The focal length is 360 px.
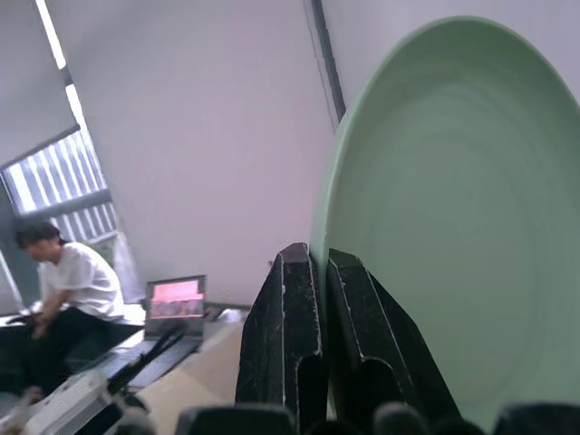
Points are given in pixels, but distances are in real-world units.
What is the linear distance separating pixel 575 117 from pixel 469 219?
2.85 inches

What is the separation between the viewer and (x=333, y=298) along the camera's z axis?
0.250 feet

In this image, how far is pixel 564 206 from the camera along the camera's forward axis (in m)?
0.168

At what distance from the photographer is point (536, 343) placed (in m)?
0.156

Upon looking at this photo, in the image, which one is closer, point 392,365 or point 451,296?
point 392,365

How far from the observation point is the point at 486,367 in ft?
0.471

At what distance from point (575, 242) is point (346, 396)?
163mm

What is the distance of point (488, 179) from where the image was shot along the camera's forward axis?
153mm

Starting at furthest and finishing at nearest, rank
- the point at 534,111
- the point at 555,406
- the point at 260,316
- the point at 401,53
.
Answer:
the point at 534,111 > the point at 401,53 > the point at 260,316 > the point at 555,406

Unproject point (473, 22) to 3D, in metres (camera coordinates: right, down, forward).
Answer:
(0.067, -0.070, 0.125)

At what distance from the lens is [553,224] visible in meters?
0.168

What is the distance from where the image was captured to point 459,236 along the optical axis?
0.142m

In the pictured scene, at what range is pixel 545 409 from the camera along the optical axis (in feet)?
0.165

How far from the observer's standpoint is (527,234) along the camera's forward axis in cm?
16.2

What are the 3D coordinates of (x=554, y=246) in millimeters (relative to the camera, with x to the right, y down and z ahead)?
(127, 13, 166)

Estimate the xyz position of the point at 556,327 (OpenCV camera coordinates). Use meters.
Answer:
(0.122, 0.048, 0.157)

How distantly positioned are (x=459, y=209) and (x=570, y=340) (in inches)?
3.14

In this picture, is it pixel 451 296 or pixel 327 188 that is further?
pixel 451 296

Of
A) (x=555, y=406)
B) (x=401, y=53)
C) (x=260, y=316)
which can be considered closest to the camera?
(x=555, y=406)

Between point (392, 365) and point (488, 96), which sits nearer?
point (392, 365)

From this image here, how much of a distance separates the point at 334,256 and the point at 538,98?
0.139 meters
